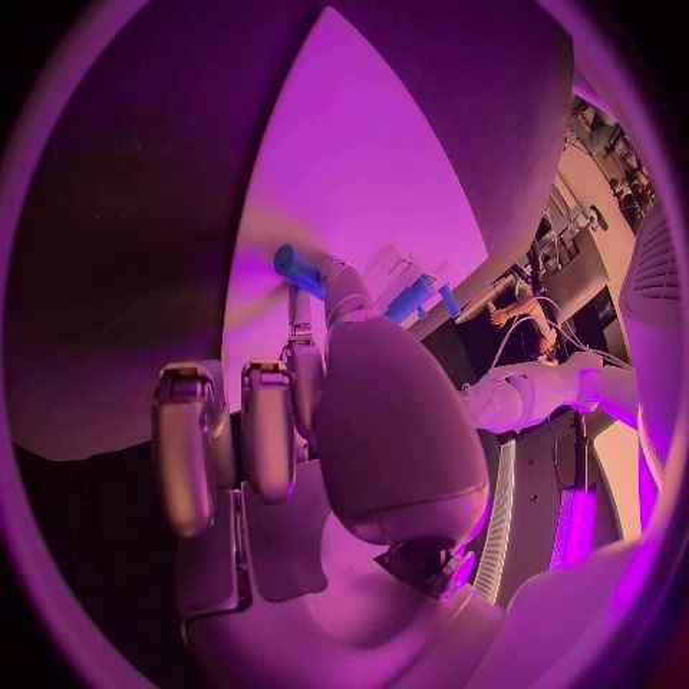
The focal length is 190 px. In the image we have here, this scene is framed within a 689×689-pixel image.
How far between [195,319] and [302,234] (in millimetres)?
80

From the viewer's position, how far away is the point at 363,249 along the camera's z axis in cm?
13.0

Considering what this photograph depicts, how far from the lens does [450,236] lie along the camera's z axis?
166mm

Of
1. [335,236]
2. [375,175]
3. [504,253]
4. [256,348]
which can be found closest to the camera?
[375,175]

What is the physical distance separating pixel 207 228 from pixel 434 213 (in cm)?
15.0

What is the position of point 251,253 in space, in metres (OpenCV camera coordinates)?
(-0.045, -0.037, 0.089)

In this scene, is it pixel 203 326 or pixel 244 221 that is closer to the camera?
pixel 244 221

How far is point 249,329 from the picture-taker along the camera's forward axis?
141mm

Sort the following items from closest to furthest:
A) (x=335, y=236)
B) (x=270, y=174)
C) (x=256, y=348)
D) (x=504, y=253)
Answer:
(x=270, y=174), (x=335, y=236), (x=256, y=348), (x=504, y=253)

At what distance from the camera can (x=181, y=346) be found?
0.370 ft

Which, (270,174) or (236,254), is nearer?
(270,174)

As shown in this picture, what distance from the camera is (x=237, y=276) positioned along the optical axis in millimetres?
96

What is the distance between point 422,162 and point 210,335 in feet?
0.541

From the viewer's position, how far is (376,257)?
146mm

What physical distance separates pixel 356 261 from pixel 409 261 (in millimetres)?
46

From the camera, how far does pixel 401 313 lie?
7.38 inches

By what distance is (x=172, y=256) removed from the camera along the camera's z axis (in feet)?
0.214

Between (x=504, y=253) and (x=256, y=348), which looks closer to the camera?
(x=256, y=348)

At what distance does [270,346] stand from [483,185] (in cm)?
23.3

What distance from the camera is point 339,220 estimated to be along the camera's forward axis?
10.0 centimetres

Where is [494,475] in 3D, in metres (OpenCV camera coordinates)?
(2.079, 1.420, 1.857)

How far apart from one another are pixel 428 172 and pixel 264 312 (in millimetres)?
134

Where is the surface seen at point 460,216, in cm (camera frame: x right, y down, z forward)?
(11.2, -9.4, 14.4)
